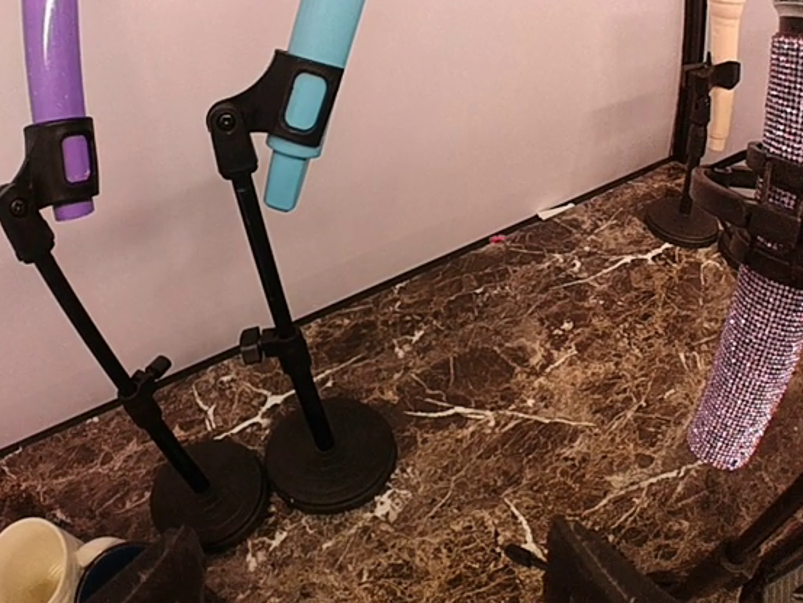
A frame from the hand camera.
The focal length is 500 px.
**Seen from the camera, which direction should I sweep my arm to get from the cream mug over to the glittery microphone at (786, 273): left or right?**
right

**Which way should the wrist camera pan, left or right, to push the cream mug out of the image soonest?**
right

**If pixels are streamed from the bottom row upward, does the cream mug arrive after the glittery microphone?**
no

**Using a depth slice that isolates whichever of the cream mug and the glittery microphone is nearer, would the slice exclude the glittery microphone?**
no

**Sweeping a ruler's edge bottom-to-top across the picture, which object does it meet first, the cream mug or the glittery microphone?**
the cream mug

